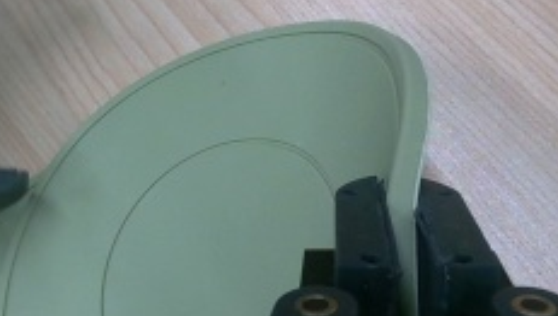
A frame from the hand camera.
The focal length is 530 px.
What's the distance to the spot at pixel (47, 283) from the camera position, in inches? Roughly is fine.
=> 7
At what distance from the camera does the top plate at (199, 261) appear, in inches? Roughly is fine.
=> 6
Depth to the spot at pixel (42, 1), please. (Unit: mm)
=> 240
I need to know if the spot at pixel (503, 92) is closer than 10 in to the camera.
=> yes
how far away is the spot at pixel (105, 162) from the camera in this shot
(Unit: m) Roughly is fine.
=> 0.18
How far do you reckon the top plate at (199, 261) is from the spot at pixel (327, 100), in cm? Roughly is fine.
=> 6
